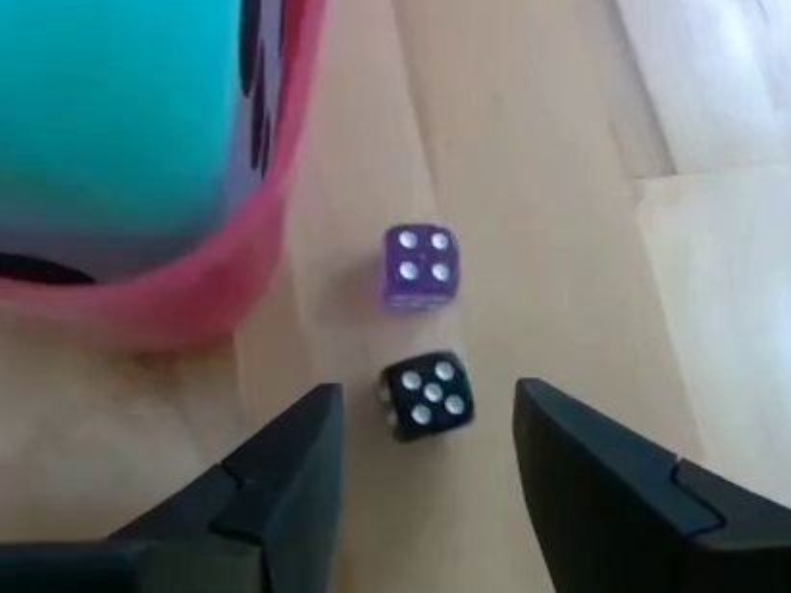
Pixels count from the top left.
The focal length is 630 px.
Would the dice at 426,382 go between two walls 3 centimeters apart?
yes
